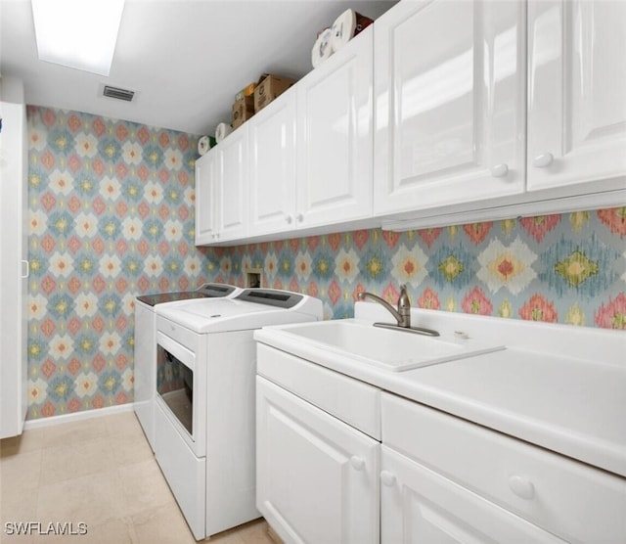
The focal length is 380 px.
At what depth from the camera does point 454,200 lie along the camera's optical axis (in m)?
1.13

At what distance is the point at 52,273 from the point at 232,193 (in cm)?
149

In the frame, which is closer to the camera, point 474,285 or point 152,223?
point 474,285

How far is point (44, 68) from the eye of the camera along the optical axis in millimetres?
2188

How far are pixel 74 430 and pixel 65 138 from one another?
212cm

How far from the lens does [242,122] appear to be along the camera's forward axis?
95.7 inches

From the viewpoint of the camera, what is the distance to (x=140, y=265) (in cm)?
312

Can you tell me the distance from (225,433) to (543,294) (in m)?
1.39

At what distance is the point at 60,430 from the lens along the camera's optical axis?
2.74m

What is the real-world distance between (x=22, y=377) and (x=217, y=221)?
1.56m

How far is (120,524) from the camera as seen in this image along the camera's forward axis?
69.7 inches

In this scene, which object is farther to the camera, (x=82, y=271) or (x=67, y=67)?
(x=82, y=271)

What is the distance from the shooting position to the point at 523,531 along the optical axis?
69 centimetres

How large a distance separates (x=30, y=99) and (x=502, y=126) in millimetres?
3002

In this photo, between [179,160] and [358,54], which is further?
[179,160]

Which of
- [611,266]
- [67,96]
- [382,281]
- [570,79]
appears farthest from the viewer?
[67,96]

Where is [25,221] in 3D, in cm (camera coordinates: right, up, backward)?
(-189, 33, -252)

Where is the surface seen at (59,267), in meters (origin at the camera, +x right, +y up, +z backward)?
(-1.88, 0.03, -2.83)

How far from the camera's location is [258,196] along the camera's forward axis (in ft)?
7.24

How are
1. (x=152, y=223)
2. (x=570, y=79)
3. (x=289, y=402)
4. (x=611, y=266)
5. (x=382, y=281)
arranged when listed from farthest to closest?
(x=152, y=223) > (x=382, y=281) > (x=289, y=402) > (x=611, y=266) > (x=570, y=79)

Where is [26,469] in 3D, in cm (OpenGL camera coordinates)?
(-166, -114, -222)

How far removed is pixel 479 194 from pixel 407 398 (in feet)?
1.93

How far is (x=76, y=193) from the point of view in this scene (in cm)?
288
